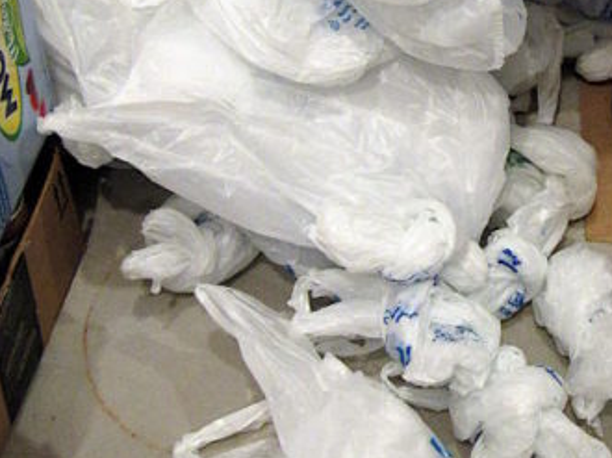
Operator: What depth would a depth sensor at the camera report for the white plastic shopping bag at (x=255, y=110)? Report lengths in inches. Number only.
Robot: 36.3
